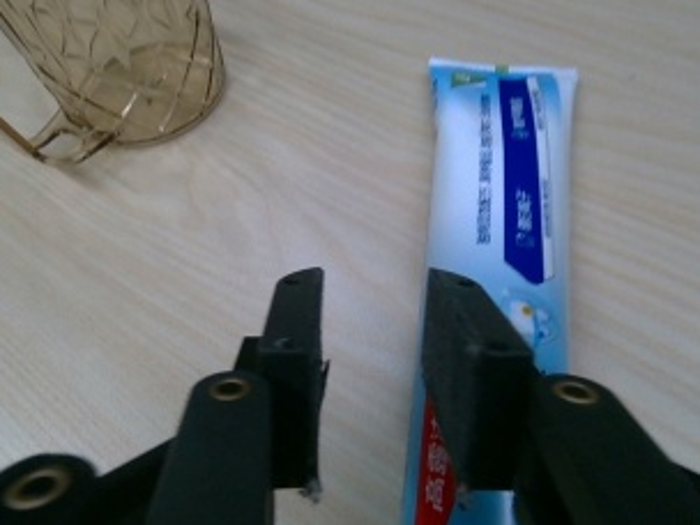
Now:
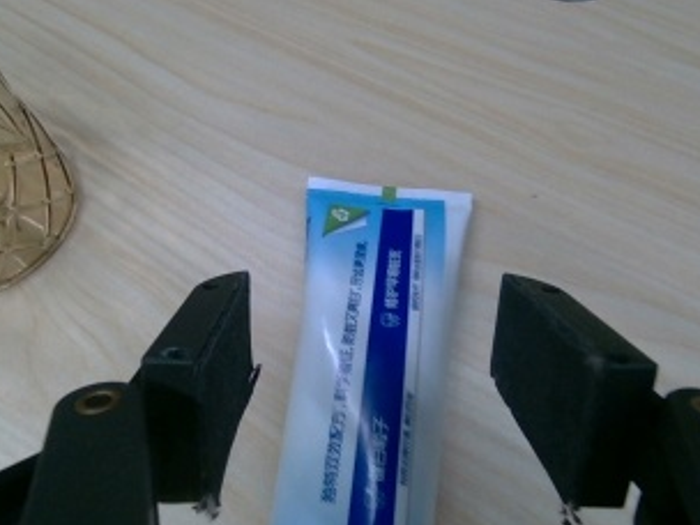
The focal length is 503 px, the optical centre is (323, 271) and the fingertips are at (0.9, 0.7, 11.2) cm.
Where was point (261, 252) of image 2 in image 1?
[388, 116]
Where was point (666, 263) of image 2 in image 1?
out of view
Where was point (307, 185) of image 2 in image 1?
[428, 63]
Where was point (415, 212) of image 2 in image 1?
[528, 79]
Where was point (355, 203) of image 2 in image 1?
[474, 72]
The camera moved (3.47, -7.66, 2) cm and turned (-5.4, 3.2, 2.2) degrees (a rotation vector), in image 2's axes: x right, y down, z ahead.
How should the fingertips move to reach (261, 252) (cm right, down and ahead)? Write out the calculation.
Match in image 1: (388, 116)
Lens distortion: small
Without the rotation = (388, 116) rotated by (5.4, -3.2, -2.2) degrees = (354, 61)
Parallax in y = 61 - 252 = -191 px
Pixels from centre = 61 - 271 = -210 px
Depth = (focal length × move down - pixels from centre × move ahead) / parallax = (503 × (-7.66) - (-210) × 2) / (-191) = (-3852.98 - (-420)) / (-191) = -3432.98 / (-191) = 18.0 cm
Right of the camera = (x - centre x) × depth / focal length = (261 - 323) × 18.0 / 503 = -2.2 cm
Down from the camera = (y - centre y) × depth / focal length = (252 - 271) × 18.0 / 503 = -0.7 cm
Offset = (right, down, depth) - fingertips = (-2.2, -0.7, 18.0) - (0.9, 0.7, 11.2) = (-3.1, -1.4, 6.8) cm
If I closed now, would that point be between the fingertips? no
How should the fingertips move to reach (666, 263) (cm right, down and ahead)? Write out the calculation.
Match in image 1: out of view, so can't triangulate
Estimated depth ≈ 17.0 cm
Right of the camera = (x - centre x) × depth / focal length = (666 - 323) × 17.0 / 503 = 11.6 cm
Down from the camera = (y - centre y) × depth / focal length = (263 - 271) × 17.0 / 503 = -0.3 cm
Offset = (right, down, depth) - fingertips = (11.6, -0.3, 17.0) - (0.9, 0.7, 11.2) = (10.7, -1.0, 5.8) cm
If I closed now, would that point be between the fingertips? no
